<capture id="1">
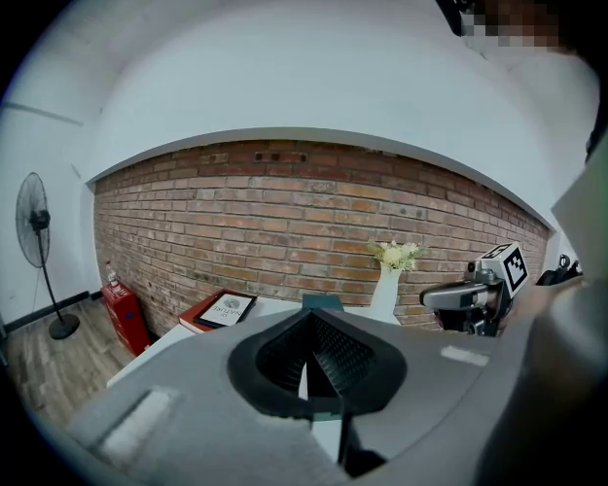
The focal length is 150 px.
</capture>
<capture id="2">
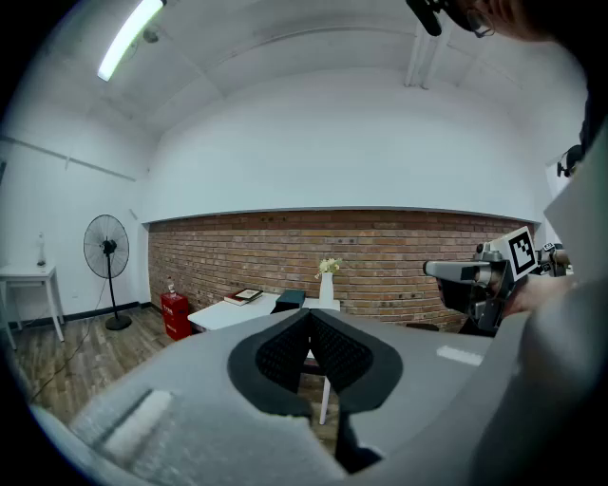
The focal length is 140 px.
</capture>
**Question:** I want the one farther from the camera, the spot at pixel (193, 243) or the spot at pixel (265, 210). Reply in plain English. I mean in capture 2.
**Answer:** It would be the spot at pixel (193, 243).

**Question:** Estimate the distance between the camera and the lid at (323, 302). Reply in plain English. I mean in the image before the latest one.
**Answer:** Close to 54.0 cm.

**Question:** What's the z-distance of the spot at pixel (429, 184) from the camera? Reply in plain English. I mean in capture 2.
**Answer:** Roughly 77.3 cm.

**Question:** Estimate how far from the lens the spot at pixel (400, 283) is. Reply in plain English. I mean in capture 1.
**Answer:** 59.8 cm, roughly.

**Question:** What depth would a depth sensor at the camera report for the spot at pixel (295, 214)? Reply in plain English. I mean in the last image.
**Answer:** Maybe 113.8 cm.

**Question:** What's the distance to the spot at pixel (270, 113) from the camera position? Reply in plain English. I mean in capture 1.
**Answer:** I'd estimate 40.2 cm.

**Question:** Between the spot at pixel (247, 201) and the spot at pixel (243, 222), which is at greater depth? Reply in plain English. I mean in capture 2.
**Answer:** It would be the spot at pixel (243, 222).

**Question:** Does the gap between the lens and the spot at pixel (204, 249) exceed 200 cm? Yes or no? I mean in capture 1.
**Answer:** no

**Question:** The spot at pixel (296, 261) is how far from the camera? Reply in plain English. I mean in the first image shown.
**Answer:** Roughly 62.1 cm.

